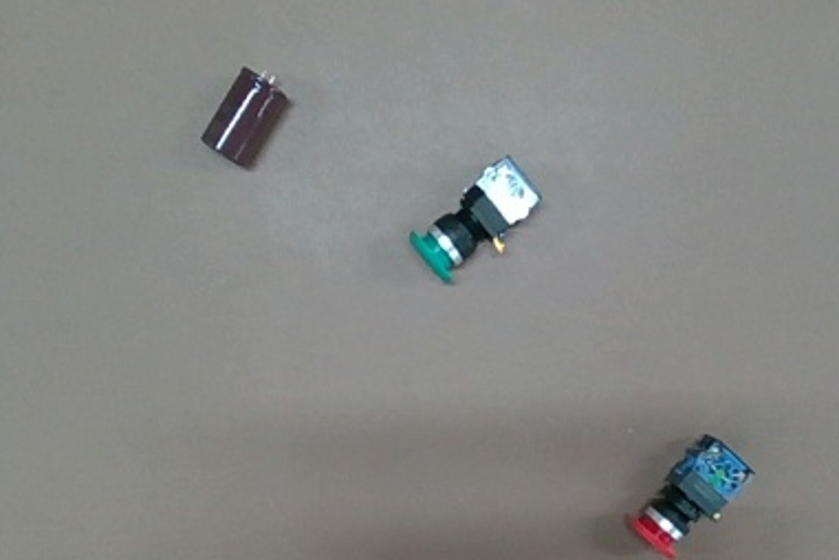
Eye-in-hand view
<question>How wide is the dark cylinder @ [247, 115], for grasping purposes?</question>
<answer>3.3 centimeters</answer>
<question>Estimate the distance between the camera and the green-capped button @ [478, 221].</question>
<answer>51.3 centimeters</answer>
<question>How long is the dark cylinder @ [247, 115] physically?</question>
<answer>5.3 centimeters</answer>
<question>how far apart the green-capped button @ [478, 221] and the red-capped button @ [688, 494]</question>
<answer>21.5 centimeters</answer>
